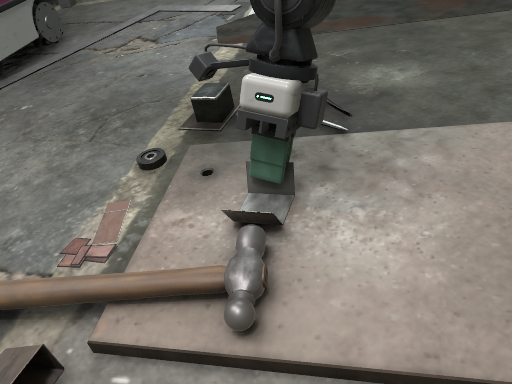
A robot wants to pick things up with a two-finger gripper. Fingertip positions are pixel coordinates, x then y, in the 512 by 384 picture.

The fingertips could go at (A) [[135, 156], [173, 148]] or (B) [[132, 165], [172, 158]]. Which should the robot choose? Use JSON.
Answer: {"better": "B", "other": "slips"}

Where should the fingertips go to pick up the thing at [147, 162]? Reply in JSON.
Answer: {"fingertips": [[131, 169], [174, 154]]}

